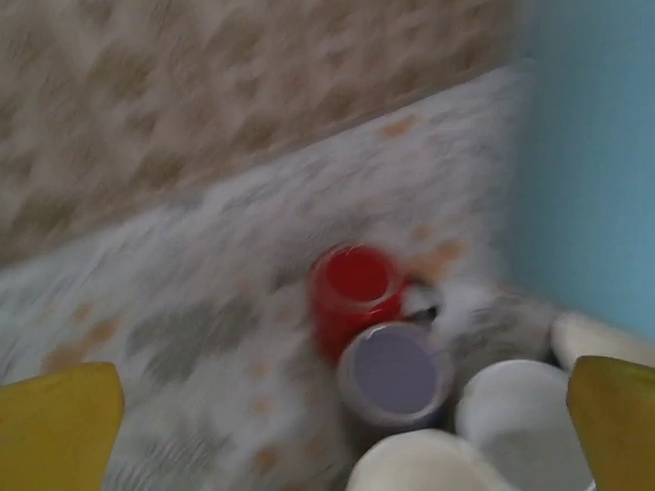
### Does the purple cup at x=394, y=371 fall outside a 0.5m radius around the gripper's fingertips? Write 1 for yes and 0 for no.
0

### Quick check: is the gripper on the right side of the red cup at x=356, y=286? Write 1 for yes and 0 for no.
0

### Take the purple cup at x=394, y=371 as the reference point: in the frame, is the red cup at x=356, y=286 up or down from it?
Up.

